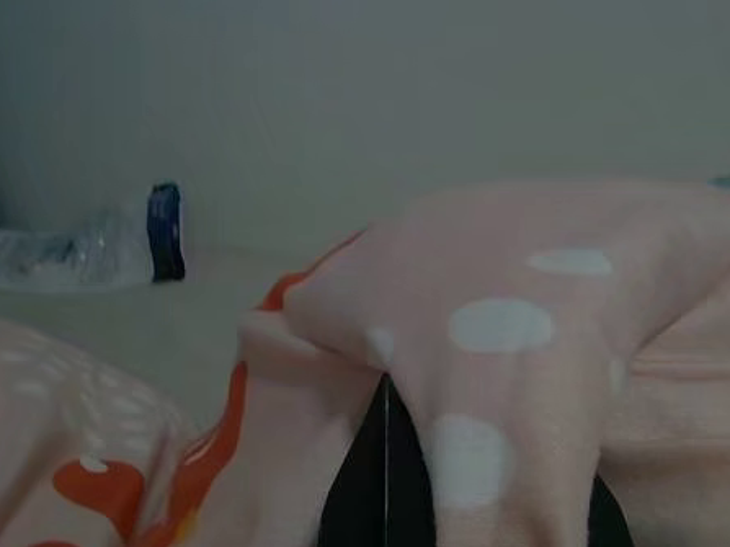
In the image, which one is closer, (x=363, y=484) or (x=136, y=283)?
(x=363, y=484)

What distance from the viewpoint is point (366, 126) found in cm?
86.9

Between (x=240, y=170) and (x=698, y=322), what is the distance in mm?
869

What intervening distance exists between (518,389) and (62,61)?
102.5 cm

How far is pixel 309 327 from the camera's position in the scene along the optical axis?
138 mm

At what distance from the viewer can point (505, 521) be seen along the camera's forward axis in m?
0.068

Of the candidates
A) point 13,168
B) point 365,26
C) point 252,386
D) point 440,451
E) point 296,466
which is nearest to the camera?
point 440,451

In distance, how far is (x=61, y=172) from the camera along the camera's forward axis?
3.384ft

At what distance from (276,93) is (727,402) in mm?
836

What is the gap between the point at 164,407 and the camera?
242mm

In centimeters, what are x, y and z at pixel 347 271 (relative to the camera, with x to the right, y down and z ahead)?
(-0.4, 0.0, 13.5)

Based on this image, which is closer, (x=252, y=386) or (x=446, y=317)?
(x=446, y=317)

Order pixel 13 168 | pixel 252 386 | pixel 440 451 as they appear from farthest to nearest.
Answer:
pixel 13 168 > pixel 252 386 > pixel 440 451

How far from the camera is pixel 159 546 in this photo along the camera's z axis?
0.484ft

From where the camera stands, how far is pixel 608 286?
10.4 cm

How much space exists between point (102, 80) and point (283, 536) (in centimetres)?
96.8

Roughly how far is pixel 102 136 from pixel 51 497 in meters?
0.882

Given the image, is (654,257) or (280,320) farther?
(280,320)

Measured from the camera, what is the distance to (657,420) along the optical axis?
99 millimetres

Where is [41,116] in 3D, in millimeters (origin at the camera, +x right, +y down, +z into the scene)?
(-475, -230, 999)

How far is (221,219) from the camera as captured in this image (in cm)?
98.4

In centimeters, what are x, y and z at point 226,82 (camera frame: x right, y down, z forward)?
(-18.4, -25.4, 89.3)

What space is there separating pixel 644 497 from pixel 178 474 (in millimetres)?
111
